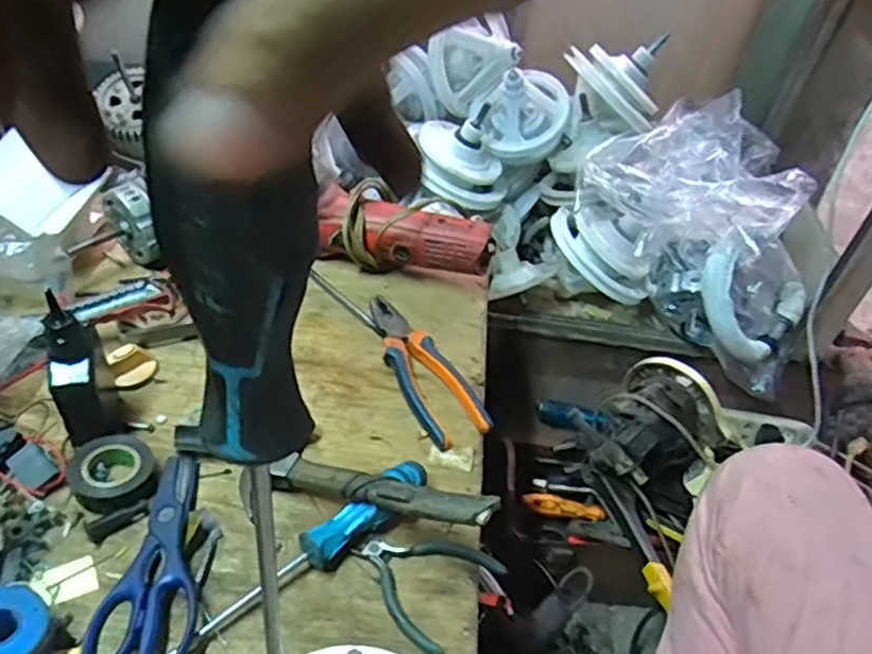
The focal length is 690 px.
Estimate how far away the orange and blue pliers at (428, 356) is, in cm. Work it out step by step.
Edge pixels: (380, 296), (478, 432)
Actual size parallel to the image plane ≈ 16.0 cm
Size in pixels = √((478 − 380)² + (432 − 296)²) = 168 px
Distance = focal length × actual size ÷ size in pixels = 690 × 16.0 ÷ 168 = 65.7 cm
